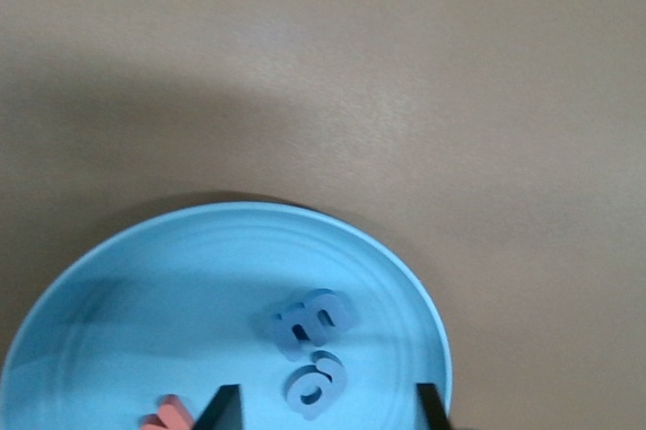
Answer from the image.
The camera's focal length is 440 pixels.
In the gripper frame, the vertical correction needed to align with the red letter seen at <155, 427> is 3.4 cm down.
Lining my fingers up with the red letter seen at <155, 427> takes a sideways move of 8.5 cm to the left.
For the fingertips to be even with the red letter seen at <155, 427>, the arm must advance 4.0 cm.
